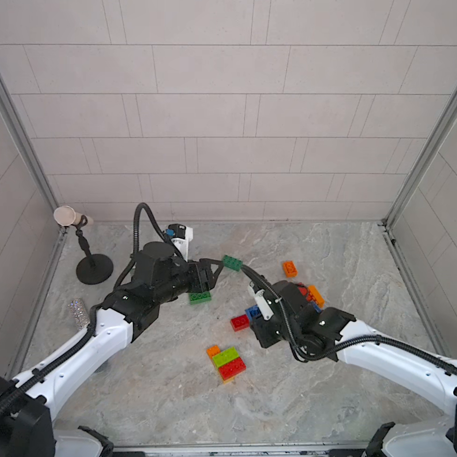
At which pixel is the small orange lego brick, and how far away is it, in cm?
(290, 271), 106.4 cm
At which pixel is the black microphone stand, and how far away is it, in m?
(94, 269), 1.066 m
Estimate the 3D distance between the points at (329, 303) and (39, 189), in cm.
95.1
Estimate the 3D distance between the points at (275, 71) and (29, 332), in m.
0.96
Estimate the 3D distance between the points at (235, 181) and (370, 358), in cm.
73.8
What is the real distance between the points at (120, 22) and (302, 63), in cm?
43.8
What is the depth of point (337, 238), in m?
1.17
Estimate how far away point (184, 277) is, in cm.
68.6
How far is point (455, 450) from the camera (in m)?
0.49
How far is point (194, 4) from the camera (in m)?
0.75
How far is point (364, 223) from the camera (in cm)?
121.0
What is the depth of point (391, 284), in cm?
104.6
